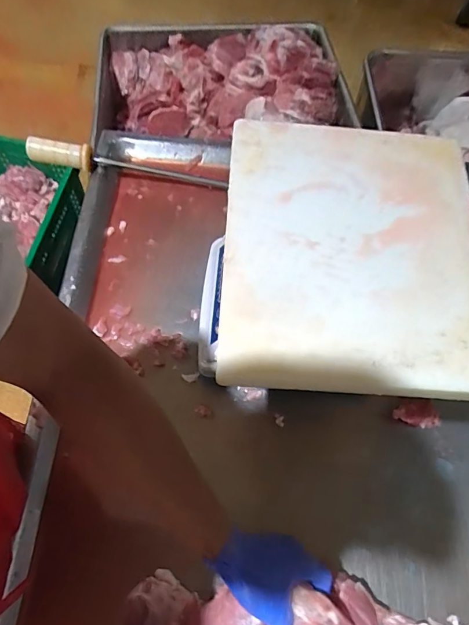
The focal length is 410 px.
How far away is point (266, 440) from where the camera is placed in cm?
55.1

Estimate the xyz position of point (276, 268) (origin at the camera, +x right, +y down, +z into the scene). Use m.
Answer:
(0.048, -0.043, 0.476)

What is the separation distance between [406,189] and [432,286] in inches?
5.89

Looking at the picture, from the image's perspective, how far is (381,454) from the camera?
1.778 ft

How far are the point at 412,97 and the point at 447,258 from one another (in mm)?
1269

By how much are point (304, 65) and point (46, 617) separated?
4.343 ft

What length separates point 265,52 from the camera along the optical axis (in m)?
1.27

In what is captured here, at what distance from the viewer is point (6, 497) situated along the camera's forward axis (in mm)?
324

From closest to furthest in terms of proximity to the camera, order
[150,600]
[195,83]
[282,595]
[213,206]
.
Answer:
1. [282,595]
2. [150,600]
3. [213,206]
4. [195,83]

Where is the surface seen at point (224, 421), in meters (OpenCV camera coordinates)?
(-0.013, 0.158, 0.558)

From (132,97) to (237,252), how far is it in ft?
3.41

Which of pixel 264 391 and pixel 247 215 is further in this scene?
pixel 264 391

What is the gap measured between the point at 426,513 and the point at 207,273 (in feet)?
1.49

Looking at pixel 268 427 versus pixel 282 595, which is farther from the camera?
pixel 268 427

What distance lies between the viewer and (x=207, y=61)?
1.28 meters

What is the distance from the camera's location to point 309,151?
1.870 feet

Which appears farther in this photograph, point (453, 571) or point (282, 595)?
point (453, 571)

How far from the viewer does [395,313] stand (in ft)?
1.48

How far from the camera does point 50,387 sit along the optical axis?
330mm

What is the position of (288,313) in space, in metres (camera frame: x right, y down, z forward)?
(0.059, 0.006, 0.446)

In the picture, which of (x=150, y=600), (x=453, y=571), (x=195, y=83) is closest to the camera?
(x=150, y=600)

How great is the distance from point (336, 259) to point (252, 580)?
13.99 inches

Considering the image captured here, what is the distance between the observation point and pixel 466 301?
46.3cm
